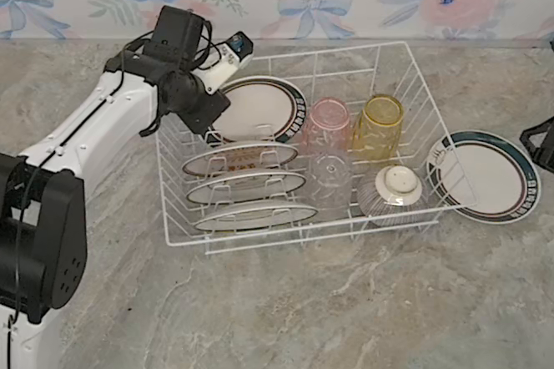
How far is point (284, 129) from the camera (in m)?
1.035
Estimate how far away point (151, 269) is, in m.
0.938
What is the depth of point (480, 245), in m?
0.963
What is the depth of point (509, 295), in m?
0.913
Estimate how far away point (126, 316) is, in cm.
89.1
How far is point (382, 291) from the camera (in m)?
0.917
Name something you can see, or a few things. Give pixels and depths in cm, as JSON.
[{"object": "clear glass cup", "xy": [193, 285], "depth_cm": 92.1}]
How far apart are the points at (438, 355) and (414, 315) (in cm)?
5.9
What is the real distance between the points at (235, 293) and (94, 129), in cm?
42.0
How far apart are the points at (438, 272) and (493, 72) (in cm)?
44.6
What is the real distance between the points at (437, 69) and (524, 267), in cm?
40.7
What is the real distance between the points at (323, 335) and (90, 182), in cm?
46.3
